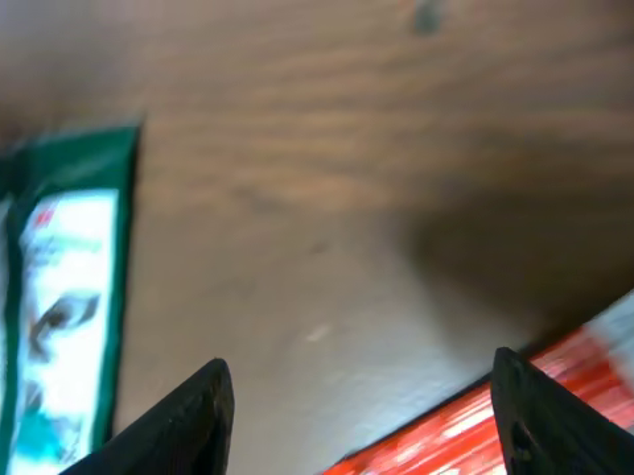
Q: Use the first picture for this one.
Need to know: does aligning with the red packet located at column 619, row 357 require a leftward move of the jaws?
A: nope
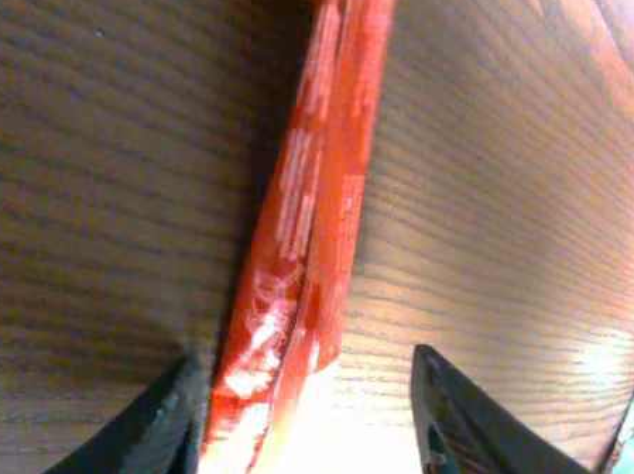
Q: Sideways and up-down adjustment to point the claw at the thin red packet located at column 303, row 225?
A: right by 2 mm, then up by 33 mm
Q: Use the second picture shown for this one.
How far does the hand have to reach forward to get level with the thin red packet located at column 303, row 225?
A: approximately 10 mm
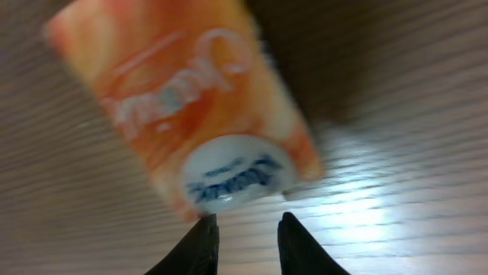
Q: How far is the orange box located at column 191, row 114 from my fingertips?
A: approximately 48 mm
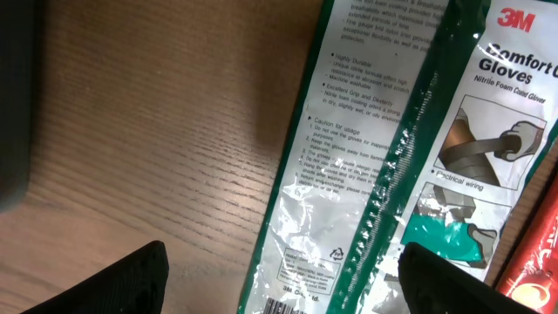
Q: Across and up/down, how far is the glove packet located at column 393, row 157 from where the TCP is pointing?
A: right by 60 mm, then up by 7 mm
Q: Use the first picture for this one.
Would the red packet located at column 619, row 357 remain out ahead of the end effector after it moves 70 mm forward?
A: nope
